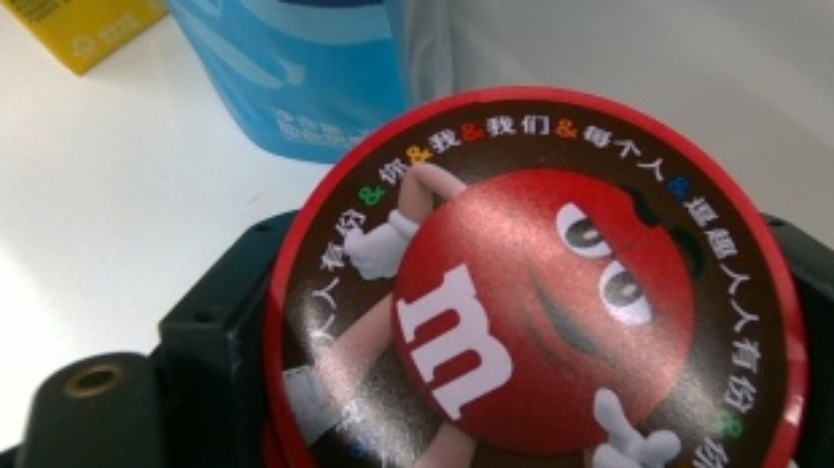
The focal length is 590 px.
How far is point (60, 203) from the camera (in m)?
0.17
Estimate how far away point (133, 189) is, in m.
0.17
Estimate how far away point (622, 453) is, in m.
0.07
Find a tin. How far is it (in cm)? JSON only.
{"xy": [534, 321], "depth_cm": 7.1}
